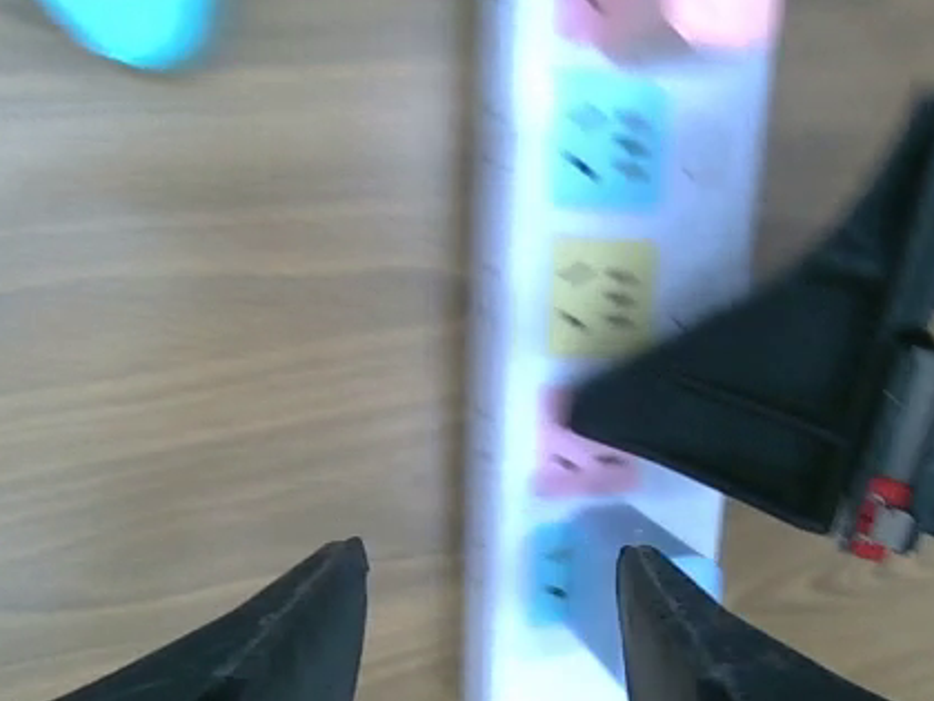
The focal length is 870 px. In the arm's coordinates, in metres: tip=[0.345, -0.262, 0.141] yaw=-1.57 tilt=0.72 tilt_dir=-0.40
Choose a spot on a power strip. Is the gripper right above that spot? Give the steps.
Power strip: at (630, 27)
Where the gripper would land: (370, 424)
Error right in the picture ≈ 0.058 m
Error up in the picture ≈ 0.104 m
Picture right, in the arm's axes = (cos(yaw), sin(yaw)) = (cos(-1.57), sin(-1.57)) = (0.001, -1.000)
Picture up, in the arm's axes = (-sin(yaw), cos(yaw)) = (1.000, 0.001)
Move = error right × picture right + error up × picture up = 0.058 × (0.001, -1.000) + 0.104 × (1.000, 0.001) = (0.104, -0.058) m
New position = tip + move = (0.345, -0.262) + (0.104, -0.058) = (0.449, -0.320) m
Distance to move = √(0.104² + (-0.058)²) = 0.119 m
Lined up (within 0.02 m)? 0.119 ≥ 0.02, so no
